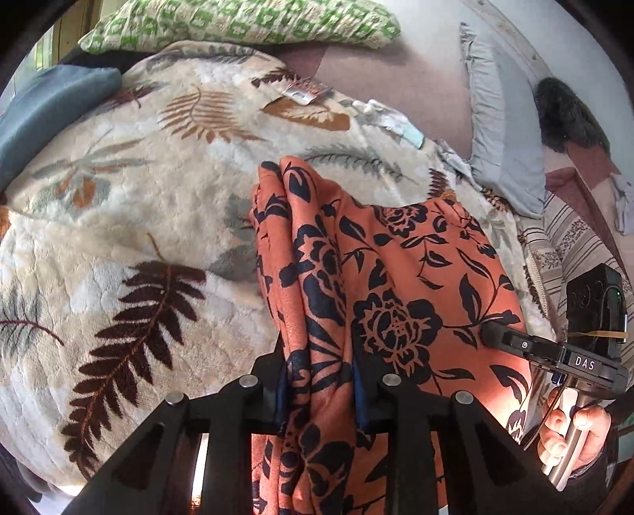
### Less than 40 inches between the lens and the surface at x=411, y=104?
Yes

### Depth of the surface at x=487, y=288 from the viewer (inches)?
Close to 7.0 inches.

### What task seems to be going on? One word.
Folding

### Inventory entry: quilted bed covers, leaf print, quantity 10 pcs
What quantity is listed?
10 pcs

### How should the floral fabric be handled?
Grip it gently but firmly and lift it slowly so it doesn't snag or crease.

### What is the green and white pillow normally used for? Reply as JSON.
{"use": "resting the head on"}

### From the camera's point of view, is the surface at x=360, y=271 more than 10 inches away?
No

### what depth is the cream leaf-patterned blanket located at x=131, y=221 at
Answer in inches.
Approximately 6.2 inches.

